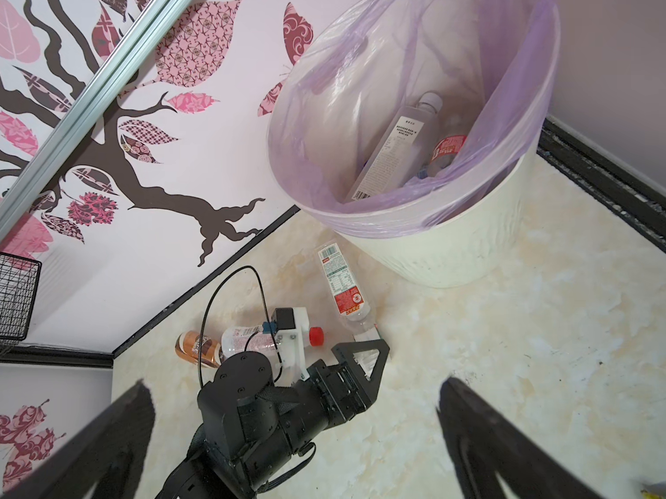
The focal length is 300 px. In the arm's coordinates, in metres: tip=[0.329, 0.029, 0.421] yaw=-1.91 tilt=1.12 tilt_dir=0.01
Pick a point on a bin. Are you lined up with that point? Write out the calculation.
Bin: pixel (455, 250)
Going straight down, the gripper lands at: (472, 408)
Offset right in the picture ≈ 0.044 m (measured in the arm's xy plane; from this camera angle, the point appears left of the landing spot)
Offset up in the picture ≈ 0.131 m
Picture right, in the arm's axes = (cos(yaw), sin(yaw)) = (cos(-1.91), sin(-1.91)) = (-0.333, -0.943)
Picture up, in the arm's axes = (-sin(yaw), cos(yaw)) = (0.943, -0.333)
Move = offset right × picture right + offset up × picture up = 0.044 × (-0.333, -0.943) + 0.131 × (0.943, -0.333) = (0.109, -0.085) m
Goal = tip + move = (0.329, 0.029) + (0.109, -0.085) = (0.438, -0.056) m
Distance to move = √(0.109² + (-0.085)²) = 0.138 m
Lined up (within 0.02 m)? 0.138 ≥ 0.02, so no
